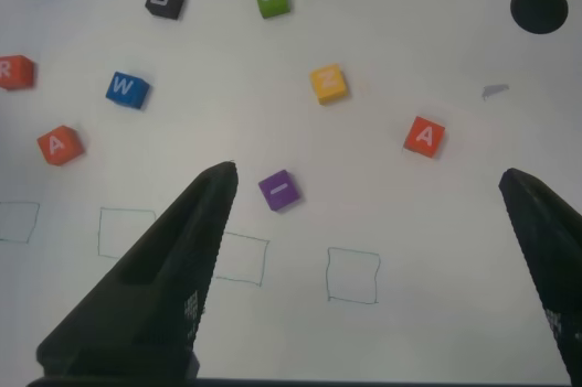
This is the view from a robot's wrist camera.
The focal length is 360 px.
Input: How wide does the hand have to open to take the yellow block at [327, 77] in centimeters?
Output: 3.0
Input: What does the purple block at [278, 189] measure across in centimeters?
Output: 2.9
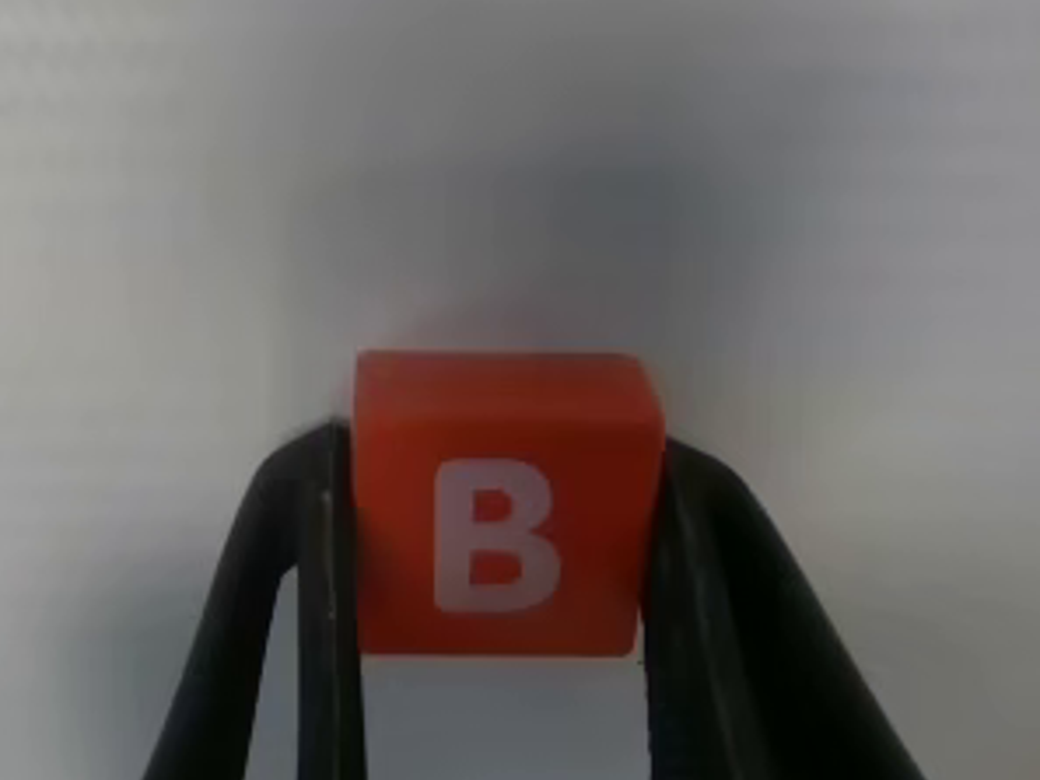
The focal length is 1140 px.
Input: How wide does the hand have to open to take the block at [502, 438] in centimeters?
Output: 2.8
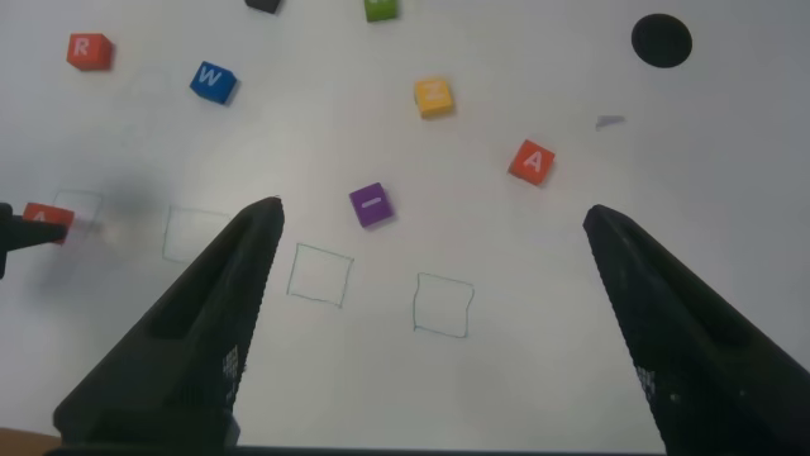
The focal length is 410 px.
Input: How wide does the hand have to open to take the green-outlined square at [322, 266] in centimeters?
Output: 5.0
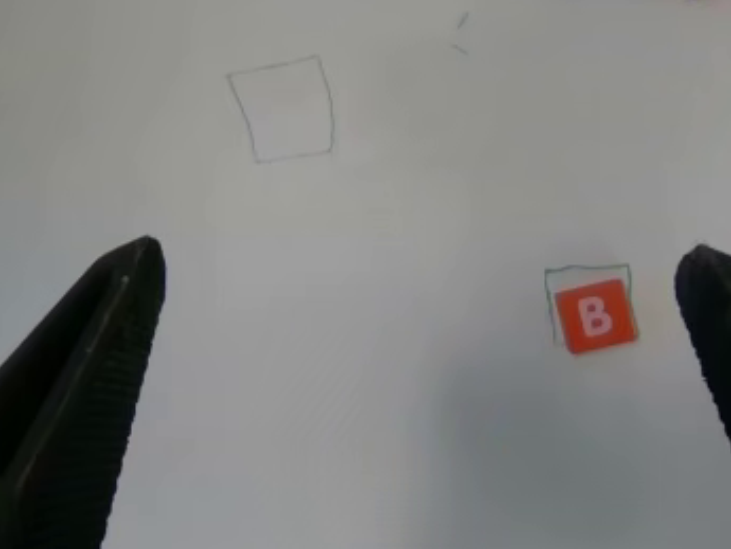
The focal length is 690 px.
Input: How wide does the hand have to open to take the orange-red block at [594, 304] in centimeters?
Output: 3.2
